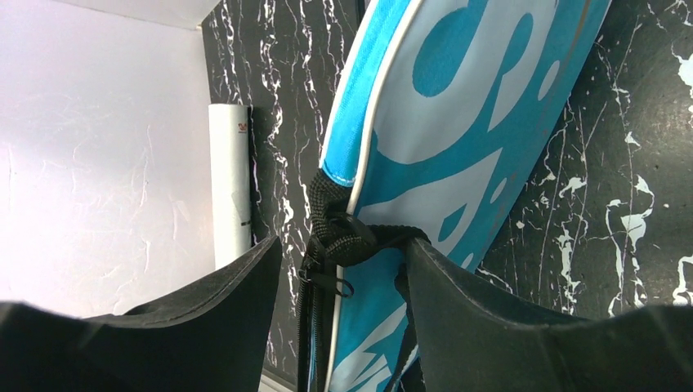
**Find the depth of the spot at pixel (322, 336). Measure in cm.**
It's about 16.8 cm away.

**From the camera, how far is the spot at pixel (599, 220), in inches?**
The depth is 10.6 in.

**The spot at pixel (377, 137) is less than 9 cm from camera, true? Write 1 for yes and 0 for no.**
0

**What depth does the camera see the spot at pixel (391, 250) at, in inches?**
Close to 6.3 in.

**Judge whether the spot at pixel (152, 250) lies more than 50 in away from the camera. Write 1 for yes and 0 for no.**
0

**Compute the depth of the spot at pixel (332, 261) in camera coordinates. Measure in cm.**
The camera is 13.7 cm from the spot at pixel (332, 261).

